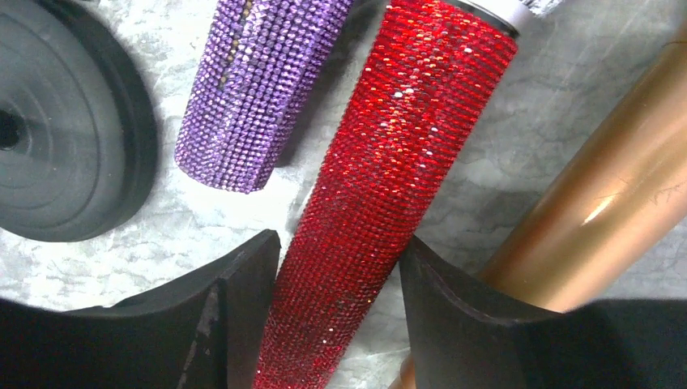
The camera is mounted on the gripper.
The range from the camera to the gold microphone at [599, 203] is 0.102 m.
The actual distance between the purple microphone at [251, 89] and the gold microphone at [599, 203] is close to 0.111 m.
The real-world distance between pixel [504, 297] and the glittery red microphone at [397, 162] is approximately 0.044 m.
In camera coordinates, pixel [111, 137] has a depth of 0.143 m.
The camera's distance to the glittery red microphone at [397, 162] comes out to 0.099 m.
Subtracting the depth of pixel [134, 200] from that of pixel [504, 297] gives -0.087 m.
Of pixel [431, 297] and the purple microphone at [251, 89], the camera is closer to pixel [431, 297].
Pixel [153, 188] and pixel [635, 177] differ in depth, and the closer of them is pixel [635, 177].
